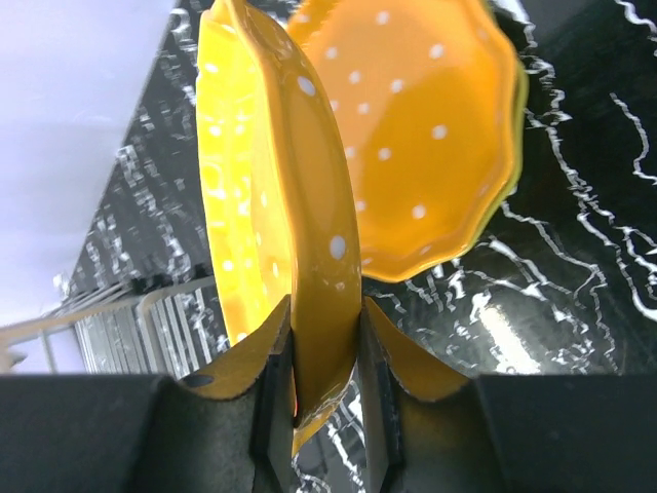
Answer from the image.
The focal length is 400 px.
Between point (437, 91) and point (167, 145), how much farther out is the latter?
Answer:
24.8 cm
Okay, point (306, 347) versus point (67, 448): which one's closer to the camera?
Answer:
Point (67, 448)
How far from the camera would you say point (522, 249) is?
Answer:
24.4 cm
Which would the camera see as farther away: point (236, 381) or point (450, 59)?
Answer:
Point (450, 59)
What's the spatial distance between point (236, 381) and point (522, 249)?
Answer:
21.9 cm
